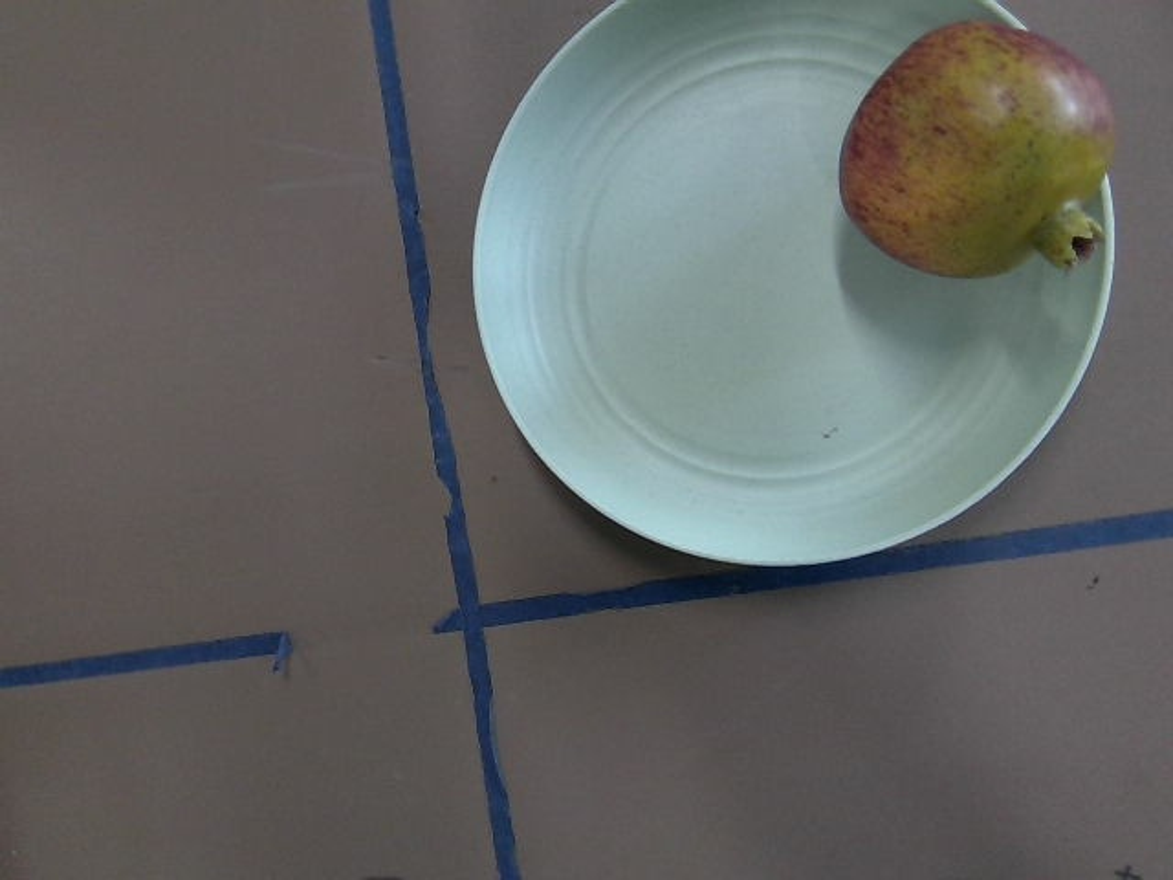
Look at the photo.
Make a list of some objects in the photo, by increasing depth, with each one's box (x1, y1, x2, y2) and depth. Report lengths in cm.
- red yellow pomegranate: [839, 22, 1114, 277], 25.4 cm
- light green plate: [475, 0, 1113, 565], 34.2 cm

